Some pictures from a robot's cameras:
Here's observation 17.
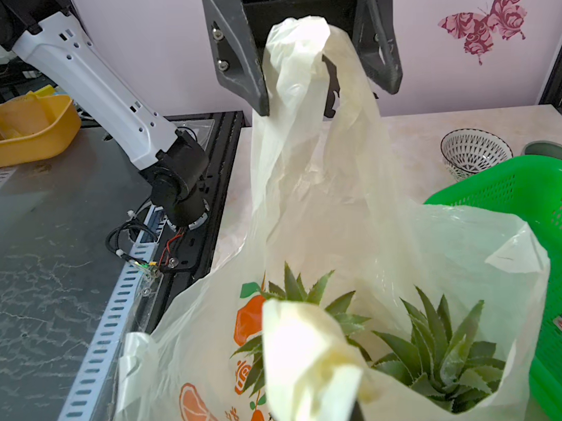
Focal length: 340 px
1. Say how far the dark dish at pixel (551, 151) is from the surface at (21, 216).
930 millimeters
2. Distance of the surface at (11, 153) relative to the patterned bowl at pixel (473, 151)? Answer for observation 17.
928 millimeters
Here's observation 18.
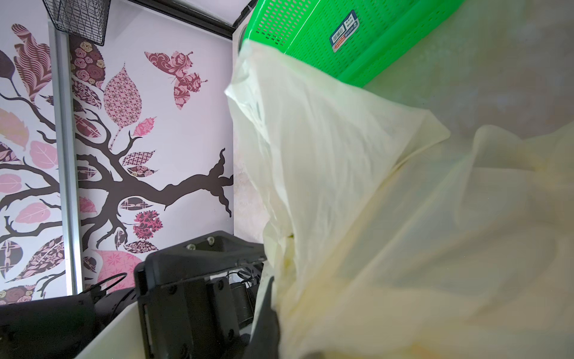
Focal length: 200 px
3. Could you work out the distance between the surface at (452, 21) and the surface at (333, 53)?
170 millimeters
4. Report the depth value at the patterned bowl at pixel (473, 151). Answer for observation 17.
583 millimeters
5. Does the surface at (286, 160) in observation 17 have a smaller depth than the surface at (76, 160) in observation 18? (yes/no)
yes
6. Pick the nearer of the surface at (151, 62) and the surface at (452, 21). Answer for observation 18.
the surface at (452, 21)
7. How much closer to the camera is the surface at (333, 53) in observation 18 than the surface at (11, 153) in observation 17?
412 millimeters
